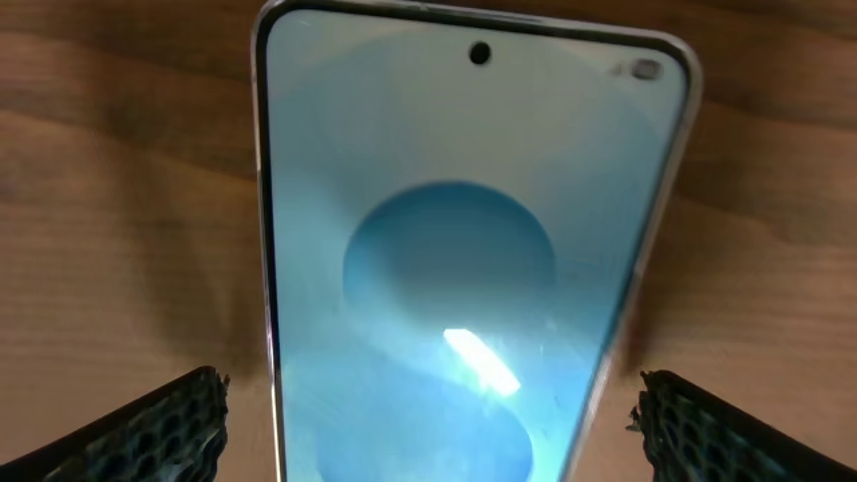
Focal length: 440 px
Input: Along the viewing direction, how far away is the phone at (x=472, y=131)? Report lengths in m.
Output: Looks like 0.071 meters.
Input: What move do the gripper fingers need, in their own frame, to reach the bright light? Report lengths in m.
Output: Should be 0.010 meters to the right, 0.012 meters up and 0.000 meters back.
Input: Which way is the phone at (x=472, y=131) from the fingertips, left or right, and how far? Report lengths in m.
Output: Just about 0.007 meters to the right.
